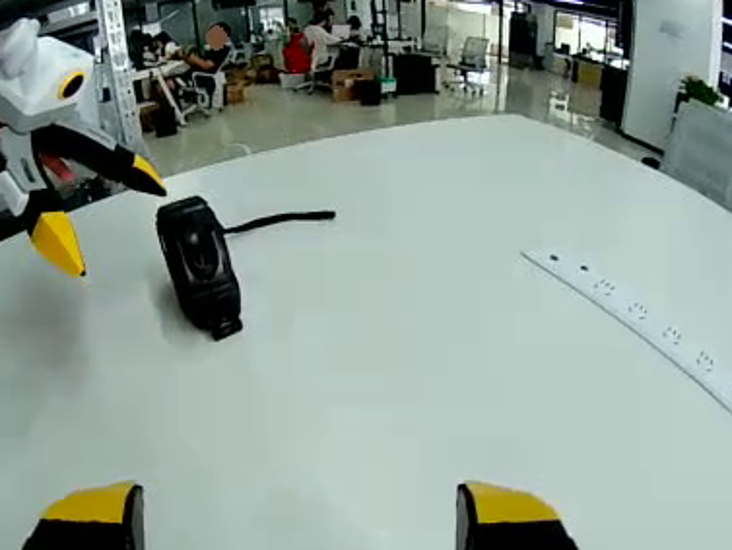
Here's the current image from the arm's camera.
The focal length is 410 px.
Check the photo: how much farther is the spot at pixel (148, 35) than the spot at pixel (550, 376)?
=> About 371.3 centimetres
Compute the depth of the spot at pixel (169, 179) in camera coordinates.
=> About 56.5 centimetres
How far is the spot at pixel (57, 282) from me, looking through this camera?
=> About 34.5 centimetres
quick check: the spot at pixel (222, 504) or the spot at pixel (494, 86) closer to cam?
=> The spot at pixel (222, 504)
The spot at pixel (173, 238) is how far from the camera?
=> About 26.9 centimetres
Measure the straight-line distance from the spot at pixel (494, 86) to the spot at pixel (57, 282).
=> About 556.6 centimetres
